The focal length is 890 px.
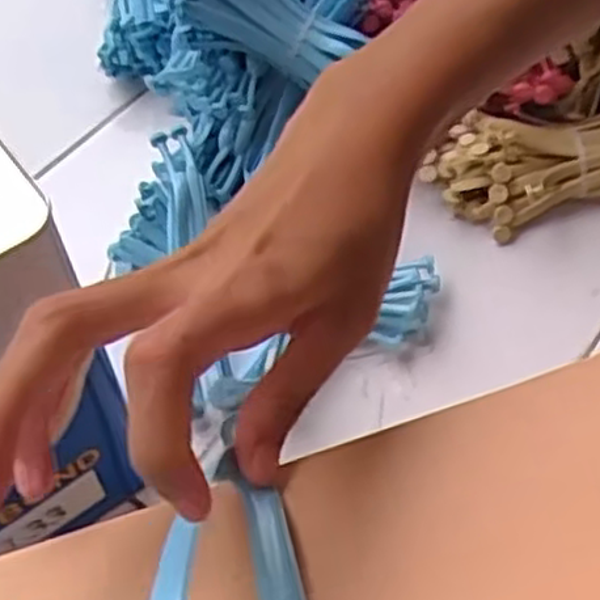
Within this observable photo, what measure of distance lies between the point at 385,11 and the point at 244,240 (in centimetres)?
46.7

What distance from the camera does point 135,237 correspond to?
57.9 centimetres

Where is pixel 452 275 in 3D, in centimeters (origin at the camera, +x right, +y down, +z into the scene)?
(10.1, -1.6, 58.5)

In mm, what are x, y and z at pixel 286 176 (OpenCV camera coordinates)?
(-4, -36, 260)

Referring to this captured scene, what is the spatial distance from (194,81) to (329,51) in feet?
0.32

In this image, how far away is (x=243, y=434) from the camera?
261 millimetres

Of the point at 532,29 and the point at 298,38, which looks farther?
the point at 298,38

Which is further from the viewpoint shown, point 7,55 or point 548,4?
point 7,55

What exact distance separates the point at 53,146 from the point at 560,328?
724mm

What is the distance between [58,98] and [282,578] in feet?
2.96

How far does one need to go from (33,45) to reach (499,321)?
64.0cm

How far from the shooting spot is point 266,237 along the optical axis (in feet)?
0.80

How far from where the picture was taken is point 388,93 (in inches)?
10.45

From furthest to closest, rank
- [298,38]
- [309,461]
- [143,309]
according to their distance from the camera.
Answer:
[298,38]
[309,461]
[143,309]

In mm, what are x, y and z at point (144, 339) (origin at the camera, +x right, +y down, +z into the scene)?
(-35, 9, 206)

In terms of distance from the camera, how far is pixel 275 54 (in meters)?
0.60

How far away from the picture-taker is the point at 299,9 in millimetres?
609

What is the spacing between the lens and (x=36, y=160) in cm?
108.9

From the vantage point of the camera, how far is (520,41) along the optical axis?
28.7cm

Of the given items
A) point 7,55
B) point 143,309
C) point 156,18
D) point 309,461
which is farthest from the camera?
point 7,55

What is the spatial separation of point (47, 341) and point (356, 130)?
108 millimetres

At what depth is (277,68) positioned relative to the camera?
2.017 ft

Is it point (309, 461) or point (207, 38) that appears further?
point (207, 38)
